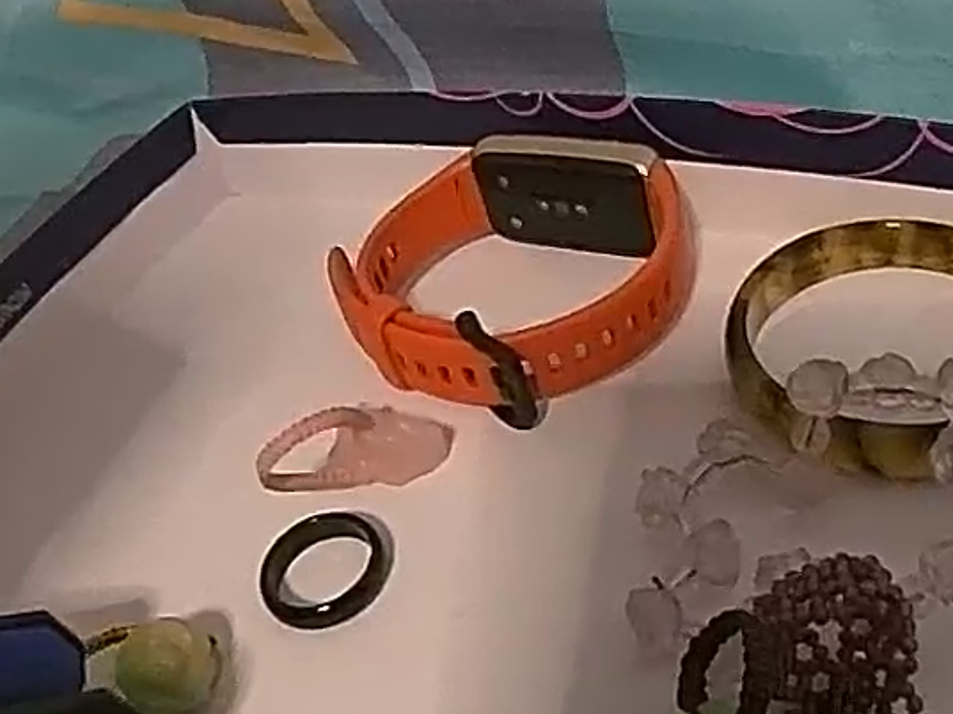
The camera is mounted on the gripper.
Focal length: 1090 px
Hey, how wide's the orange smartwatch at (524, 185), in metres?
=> About 0.067 metres.
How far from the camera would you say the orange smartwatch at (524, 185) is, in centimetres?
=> About 21.8 centimetres.
